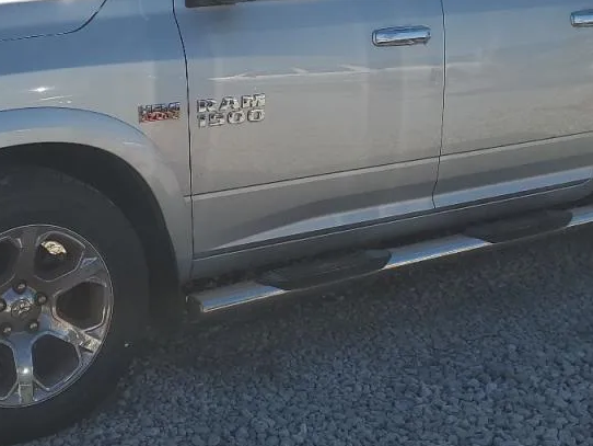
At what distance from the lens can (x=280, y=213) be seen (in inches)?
152

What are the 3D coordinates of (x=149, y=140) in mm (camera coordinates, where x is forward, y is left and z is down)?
(3399, 484, -270)

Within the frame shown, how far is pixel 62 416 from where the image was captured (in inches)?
134

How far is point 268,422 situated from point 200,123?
1059mm

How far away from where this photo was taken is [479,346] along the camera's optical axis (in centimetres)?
439

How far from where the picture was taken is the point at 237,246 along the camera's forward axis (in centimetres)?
381

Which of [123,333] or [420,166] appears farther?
[420,166]

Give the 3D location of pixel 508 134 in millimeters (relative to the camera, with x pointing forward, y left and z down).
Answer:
(4412, -876, -372)

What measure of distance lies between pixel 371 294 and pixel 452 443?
1379mm

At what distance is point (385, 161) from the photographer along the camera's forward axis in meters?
4.04

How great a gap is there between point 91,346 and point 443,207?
65.3 inches

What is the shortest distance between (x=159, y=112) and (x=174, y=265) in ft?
1.88

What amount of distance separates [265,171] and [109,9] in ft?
2.65

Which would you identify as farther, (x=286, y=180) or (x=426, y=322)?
(x=426, y=322)

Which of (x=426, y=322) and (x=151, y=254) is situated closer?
(x=151, y=254)

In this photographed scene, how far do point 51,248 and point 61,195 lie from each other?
344 mm

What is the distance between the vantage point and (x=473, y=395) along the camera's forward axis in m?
3.96

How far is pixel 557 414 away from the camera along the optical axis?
3835 mm

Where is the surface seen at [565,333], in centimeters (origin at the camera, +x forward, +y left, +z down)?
(458, -113, 46)

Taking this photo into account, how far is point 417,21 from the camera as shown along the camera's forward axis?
4.01 m

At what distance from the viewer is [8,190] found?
3.15 metres
